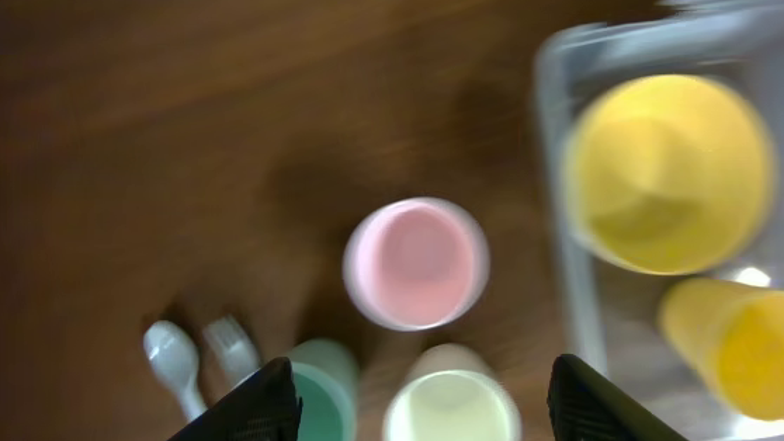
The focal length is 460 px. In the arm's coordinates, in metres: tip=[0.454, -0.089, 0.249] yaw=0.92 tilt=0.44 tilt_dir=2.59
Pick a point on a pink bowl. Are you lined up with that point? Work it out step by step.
Pink bowl: at (416, 261)
Where the gripper would land: (442, 260)
Offset right in the picture: about -0.020 m
Offset up in the picture: about -0.002 m
Picture right, in the arm's axes = (cos(yaw), sin(yaw)) = (cos(0.92), sin(0.92)) = (0.606, 0.796)
Picture up, in the arm's axes = (-sin(yaw), cos(yaw)) = (-0.796, 0.606)
Move = offset right * picture right + offset up * picture up = -0.020 * (0.606, 0.796) + (-0.002) * (-0.796, 0.606) = (-0.011, -0.017) m
Goal = tip + move = (0.454, -0.089) + (-0.011, -0.017) = (0.443, -0.106) m
Distance to move = sqrt((-0.011)^2 + (-0.017)^2) = 0.02025 m
Lined up (within 0.02 m)? 0.02025 >= 0.02, so no
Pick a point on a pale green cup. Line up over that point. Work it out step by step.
Pale green cup: at (325, 367)
Where the gripper would land: (442, 260)
Offset right in the picture: about -0.071 m
Offset up in the picture: about -0.063 m
Picture right, in the arm's axes = (cos(yaw), sin(yaw)) = (cos(0.92), sin(0.92)) = (0.606, 0.796)
Picture up, in the arm's axes = (-sin(yaw), cos(yaw)) = (-0.796, 0.606)
Move = offset right * picture right + offset up * picture up = -0.071 * (0.606, 0.796) + (-0.063) * (-0.796, 0.606) = (0.007, -0.095) m
Goal = tip + move = (0.454, -0.089) + (0.007, -0.095) = (0.461, -0.184) m
Distance to move = sqrt(0.007^2 + (-0.095)^2) = 0.095 m
Lined up before moving (within 0.02 m)? 0.095 >= 0.02, so no
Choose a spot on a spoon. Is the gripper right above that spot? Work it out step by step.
Spoon: at (172, 356)
Where the gripper would land: (442, 260)
Offset right in the picture: about -0.211 m
Offset up in the picture: about -0.081 m
Picture right, in the arm's axes = (cos(yaw), sin(yaw)) = (cos(0.92), sin(0.92)) = (0.606, 0.796)
Picture up, in the arm's axes = (-sin(yaw), cos(yaw)) = (-0.796, 0.606)
Move = offset right * picture right + offset up * picture up = -0.211 * (0.606, 0.796) + (-0.081) * (-0.796, 0.606) = (-0.063, -0.217) m
Goal = tip + move = (0.454, -0.089) + (-0.063, -0.217) = (0.391, -0.306) m
Distance to move = sqrt((-0.063)^2 + (-0.217)^2) = 0.226 m
Lined up (within 0.02 m)? 0.226 >= 0.02, so no
